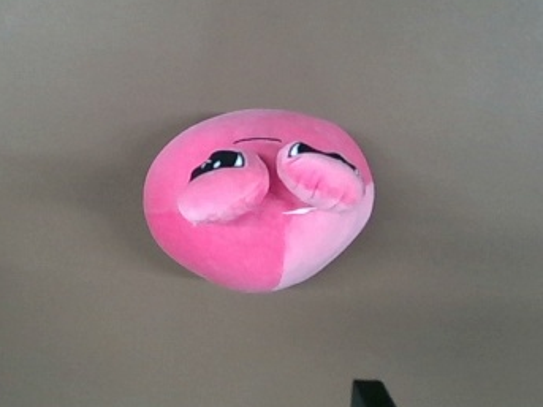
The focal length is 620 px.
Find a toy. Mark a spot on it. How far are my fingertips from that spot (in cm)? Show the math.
Where the fingertips would meet: pixel (177, 395), depth ≈ 16.4 cm
Toy: pixel (258, 201), depth ≈ 39.0 cm
Ahead = object depth − fingertip depth = 39.0 − 16.4 = 22.6 cm
Right of the fingertips ≈ 3.7 cm
Down from the fingertips ≈ -4.1 cm
Distance = √(ahead² + right² + down²) = √(22.6² + 3.7² + (-4.1)²) = 23.3 cm
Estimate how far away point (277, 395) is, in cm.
60.5
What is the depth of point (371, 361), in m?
0.60
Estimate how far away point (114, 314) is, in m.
0.59
